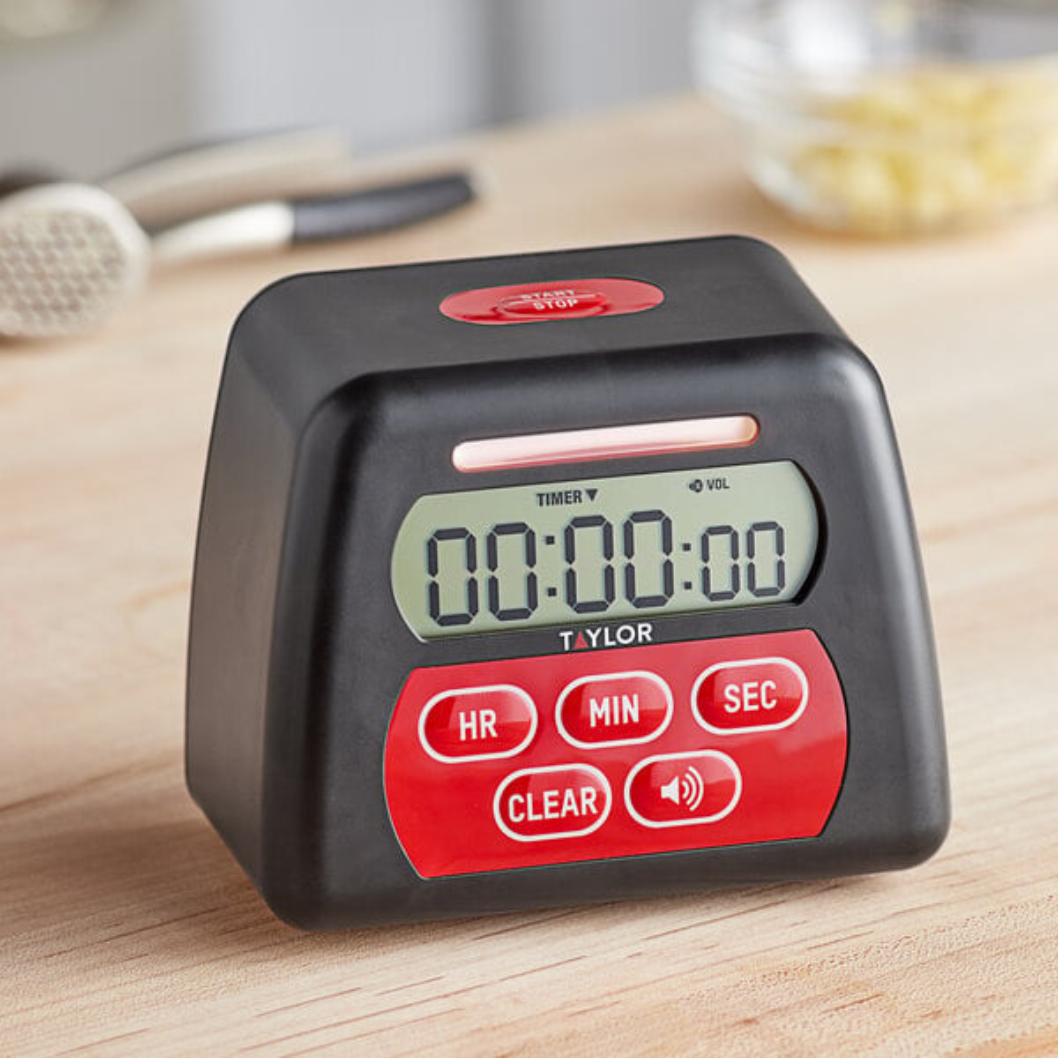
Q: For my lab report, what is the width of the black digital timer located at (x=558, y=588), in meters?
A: The real-world width of the black digital timer located at (x=558, y=588) is close to 0.10 m.
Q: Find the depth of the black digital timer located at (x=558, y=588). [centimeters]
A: The depth of the black digital timer located at (x=558, y=588) is 43 cm.
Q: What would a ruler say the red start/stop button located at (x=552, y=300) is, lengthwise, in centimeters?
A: Tip to tip, the red start/stop button located at (x=552, y=300) measures about 3 cm.
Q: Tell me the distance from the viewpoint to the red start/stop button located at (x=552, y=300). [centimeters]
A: In this image, the depth of the red start/stop button located at (x=552, y=300) is roughly 43 cm.
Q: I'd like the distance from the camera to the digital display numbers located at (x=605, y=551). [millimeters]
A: The camera sees the digital display numbers located at (x=605, y=551) at a depth of 425 mm.
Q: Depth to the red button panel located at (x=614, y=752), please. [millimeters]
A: From the viewpoint of this photo, the red button panel located at (x=614, y=752) is 433 mm away.
